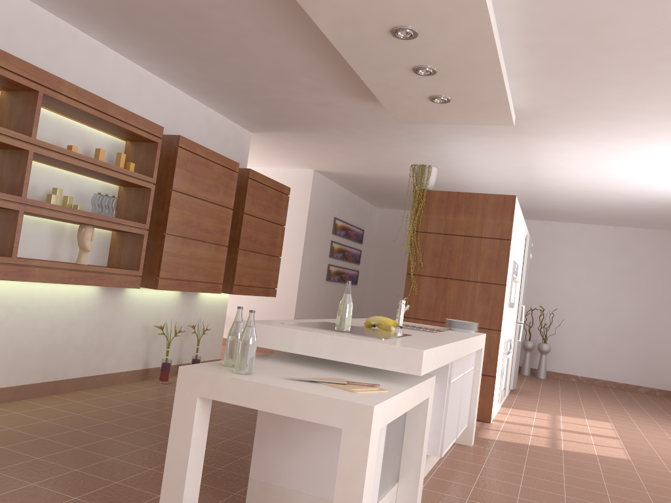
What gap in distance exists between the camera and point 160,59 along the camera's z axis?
14.1 ft

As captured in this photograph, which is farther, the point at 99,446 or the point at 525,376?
the point at 525,376

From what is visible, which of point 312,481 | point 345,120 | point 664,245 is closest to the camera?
point 312,481

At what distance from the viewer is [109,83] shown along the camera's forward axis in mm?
4235

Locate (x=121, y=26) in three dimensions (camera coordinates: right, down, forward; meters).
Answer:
(-1.39, -1.47, 3.79)

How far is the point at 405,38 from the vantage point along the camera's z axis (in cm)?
307

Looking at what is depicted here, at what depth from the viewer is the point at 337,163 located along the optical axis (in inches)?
281

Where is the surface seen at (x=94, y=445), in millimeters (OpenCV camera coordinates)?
(-1276, 1029, 3079)

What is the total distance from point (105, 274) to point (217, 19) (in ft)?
5.90

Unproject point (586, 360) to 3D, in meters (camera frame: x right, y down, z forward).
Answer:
(3.92, 1.70, 9.08)

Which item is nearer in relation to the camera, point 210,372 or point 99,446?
point 210,372

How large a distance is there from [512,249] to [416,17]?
3.01 meters

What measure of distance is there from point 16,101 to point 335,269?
19.5 feet

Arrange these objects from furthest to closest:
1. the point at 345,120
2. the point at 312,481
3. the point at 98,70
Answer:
the point at 345,120
the point at 98,70
the point at 312,481

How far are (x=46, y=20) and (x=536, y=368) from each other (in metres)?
8.28

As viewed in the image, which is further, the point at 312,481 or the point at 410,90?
the point at 410,90

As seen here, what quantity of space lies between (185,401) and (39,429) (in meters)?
1.69

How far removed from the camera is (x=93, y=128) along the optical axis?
13.3ft

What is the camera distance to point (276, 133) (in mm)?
6076

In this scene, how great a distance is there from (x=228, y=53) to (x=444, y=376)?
2587 mm

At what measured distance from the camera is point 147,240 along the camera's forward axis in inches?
167

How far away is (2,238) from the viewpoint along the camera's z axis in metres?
3.25

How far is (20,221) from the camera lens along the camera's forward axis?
127 inches
